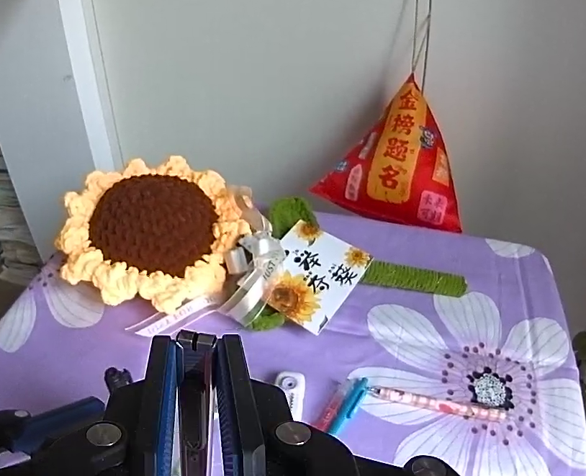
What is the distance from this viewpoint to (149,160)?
78.3cm

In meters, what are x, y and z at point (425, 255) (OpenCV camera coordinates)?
(0.152, 0.019, 0.491)

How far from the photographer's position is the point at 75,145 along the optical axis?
70.8cm

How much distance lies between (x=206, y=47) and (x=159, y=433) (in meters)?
0.654

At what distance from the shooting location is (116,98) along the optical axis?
2.328ft

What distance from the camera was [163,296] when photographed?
0.378m

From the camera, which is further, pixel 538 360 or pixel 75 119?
pixel 75 119

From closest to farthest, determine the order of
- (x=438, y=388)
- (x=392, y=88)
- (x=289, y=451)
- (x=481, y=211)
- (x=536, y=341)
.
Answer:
1. (x=289, y=451)
2. (x=438, y=388)
3. (x=536, y=341)
4. (x=392, y=88)
5. (x=481, y=211)

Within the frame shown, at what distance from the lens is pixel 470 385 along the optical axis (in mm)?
366

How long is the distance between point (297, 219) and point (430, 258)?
15.7 centimetres

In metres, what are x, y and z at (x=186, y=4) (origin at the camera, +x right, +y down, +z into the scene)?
(-0.145, -0.353, 0.590)

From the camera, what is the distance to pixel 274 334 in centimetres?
40.1

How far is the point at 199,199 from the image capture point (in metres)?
0.445

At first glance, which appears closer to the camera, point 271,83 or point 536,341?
point 536,341

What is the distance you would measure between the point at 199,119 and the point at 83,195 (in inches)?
12.37

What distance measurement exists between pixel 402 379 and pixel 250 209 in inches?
8.41

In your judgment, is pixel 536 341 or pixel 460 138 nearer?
pixel 536 341

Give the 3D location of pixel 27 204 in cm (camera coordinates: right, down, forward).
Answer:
(-56.3, -7.2, 82.7)

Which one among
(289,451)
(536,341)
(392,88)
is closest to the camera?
(289,451)

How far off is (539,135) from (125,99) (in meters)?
0.704

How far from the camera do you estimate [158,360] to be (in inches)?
3.89

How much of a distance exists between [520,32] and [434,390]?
0.504 meters

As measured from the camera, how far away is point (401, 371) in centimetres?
37.8
